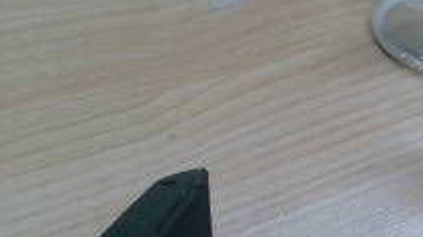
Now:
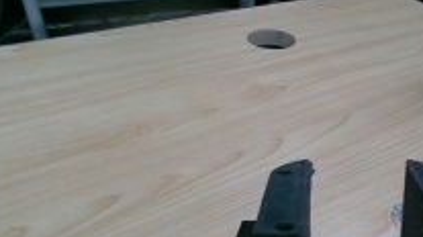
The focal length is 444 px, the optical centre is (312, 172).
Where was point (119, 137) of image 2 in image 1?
out of view
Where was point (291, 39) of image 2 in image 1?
out of view
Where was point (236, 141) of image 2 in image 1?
out of view
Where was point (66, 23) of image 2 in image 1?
out of view
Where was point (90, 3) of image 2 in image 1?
out of view
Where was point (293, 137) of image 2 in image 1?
out of view
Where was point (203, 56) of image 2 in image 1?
out of view
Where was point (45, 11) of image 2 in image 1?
out of view
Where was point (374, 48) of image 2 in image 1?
out of view
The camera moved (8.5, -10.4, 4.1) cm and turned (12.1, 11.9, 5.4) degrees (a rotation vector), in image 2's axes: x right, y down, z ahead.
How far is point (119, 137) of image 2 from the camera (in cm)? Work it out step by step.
Match in image 1: out of view, so can't triangulate
Depth ~ 30.5 cm
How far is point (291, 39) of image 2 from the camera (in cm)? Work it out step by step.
Match in image 1: out of view, so can't triangulate
Depth ~ 45.7 cm
